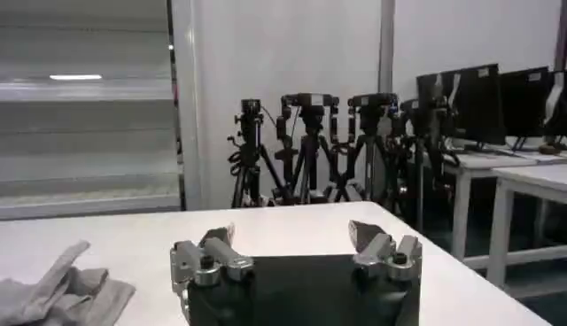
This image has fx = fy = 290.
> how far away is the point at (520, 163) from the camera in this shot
about 124.1 cm
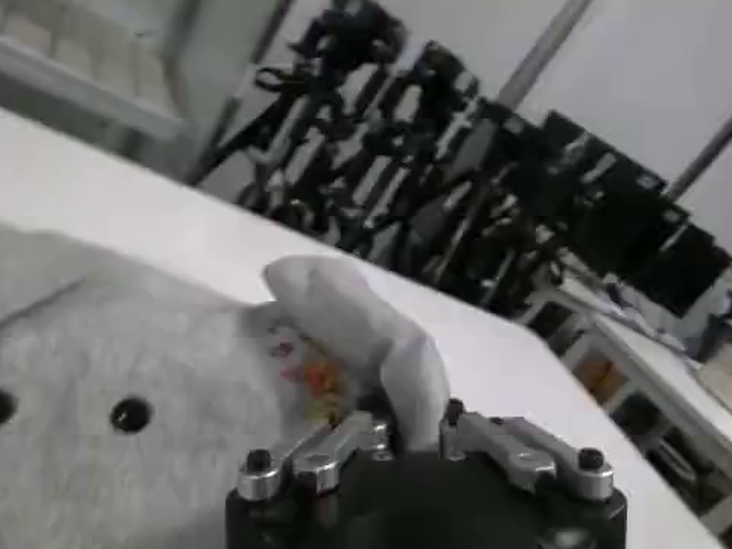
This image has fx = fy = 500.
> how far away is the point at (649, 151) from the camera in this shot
about 228.4 cm
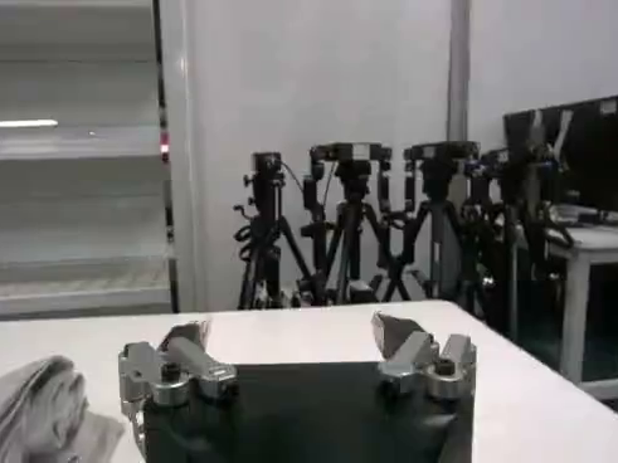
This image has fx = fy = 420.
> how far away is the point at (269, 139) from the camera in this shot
about 161.2 cm
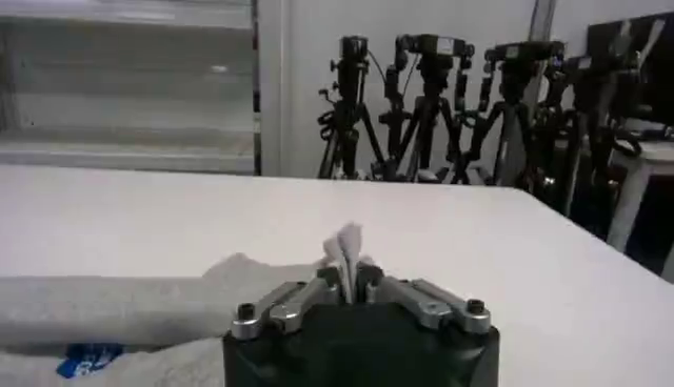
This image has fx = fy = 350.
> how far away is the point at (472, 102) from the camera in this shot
about 148.4 cm
